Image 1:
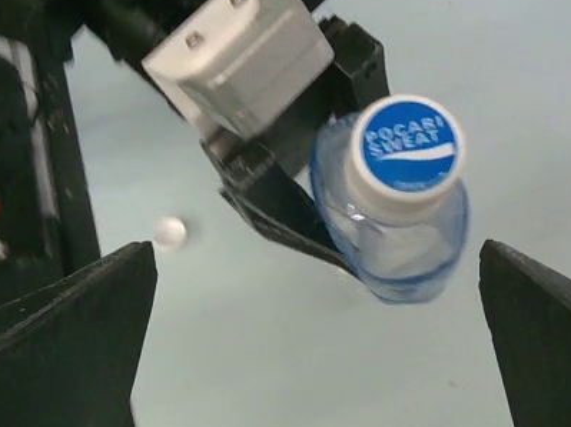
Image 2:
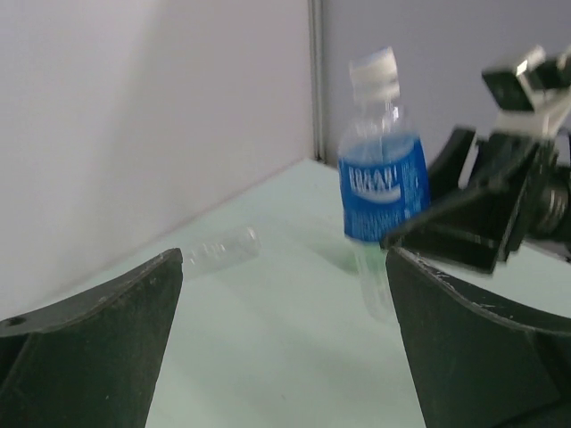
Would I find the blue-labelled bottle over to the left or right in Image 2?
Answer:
Right
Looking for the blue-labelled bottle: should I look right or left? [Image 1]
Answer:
Right
